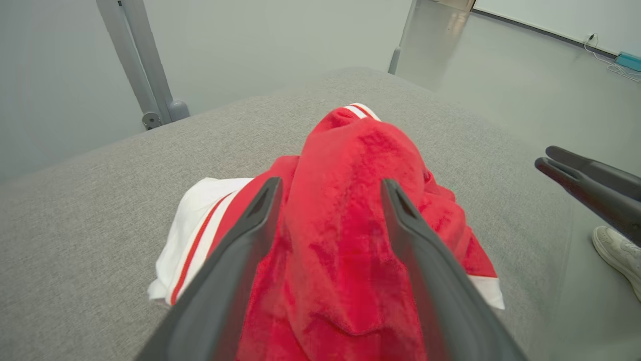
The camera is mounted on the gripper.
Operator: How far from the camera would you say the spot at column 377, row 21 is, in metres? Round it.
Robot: 0.92 metres.
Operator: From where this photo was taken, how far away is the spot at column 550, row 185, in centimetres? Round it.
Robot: 34 centimetres.
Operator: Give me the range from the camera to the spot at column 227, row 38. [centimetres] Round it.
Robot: 59 centimetres.
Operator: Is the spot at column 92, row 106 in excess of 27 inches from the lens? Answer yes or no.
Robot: No.
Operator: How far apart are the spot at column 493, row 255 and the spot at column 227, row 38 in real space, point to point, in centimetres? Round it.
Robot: 67 centimetres.
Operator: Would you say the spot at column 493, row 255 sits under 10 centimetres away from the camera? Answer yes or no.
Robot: No.
